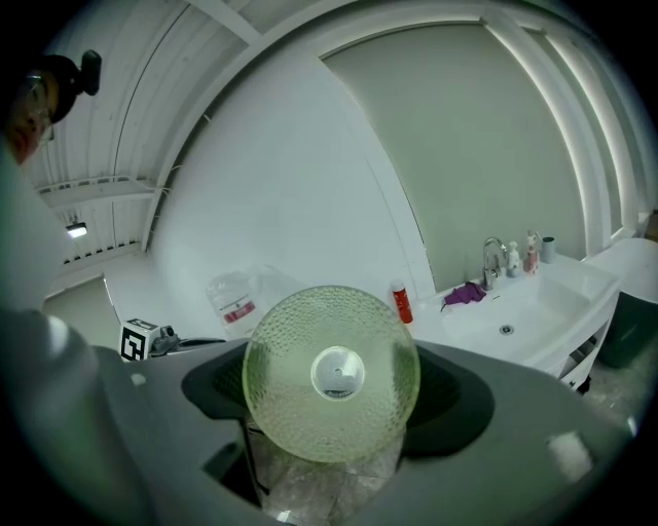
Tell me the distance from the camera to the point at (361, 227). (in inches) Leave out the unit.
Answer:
29.0
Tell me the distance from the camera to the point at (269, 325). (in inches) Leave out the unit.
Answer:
3.6
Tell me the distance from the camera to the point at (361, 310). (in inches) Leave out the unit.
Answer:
3.7
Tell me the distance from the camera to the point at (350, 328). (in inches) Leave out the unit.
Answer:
3.7
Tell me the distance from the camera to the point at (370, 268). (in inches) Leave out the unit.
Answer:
30.3
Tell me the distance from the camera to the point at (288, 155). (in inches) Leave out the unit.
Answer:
30.0
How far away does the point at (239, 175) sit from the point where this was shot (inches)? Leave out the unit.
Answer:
35.0
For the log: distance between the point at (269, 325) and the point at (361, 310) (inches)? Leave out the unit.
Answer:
2.3
